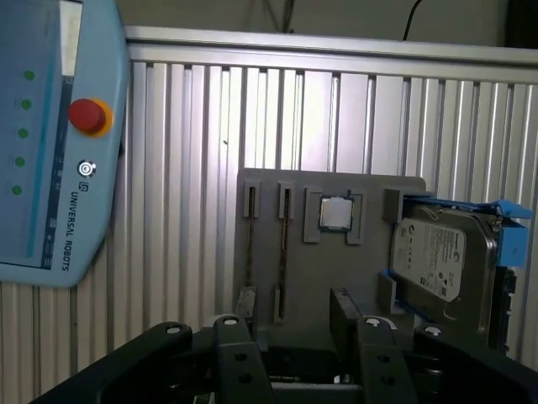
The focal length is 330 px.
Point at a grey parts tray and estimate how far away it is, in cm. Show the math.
Pixel: (334, 236)
Endpoints: (235, 256), (388, 264)
Size in the image = √((388 - 235)² + (264 - 256)²) = 153 px
Real size ≈ 17.0 cm
Distance = focal length · real size / size in the image = 330 · 17.0 / 153 = 36.7 cm
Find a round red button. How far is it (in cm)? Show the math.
Pixel: (87, 114)
Endpoints: (80, 129), (94, 102)
Size in the image = √((94 - 80)² + (129 - 102)²) = 30 px
Real size ≈ 2.8 cm
Distance = focal length · real size / size in the image = 330 · 2.8 / 30 = 30.8 cm
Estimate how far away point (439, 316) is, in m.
0.272
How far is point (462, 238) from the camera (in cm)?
24.8
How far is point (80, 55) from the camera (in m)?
0.312
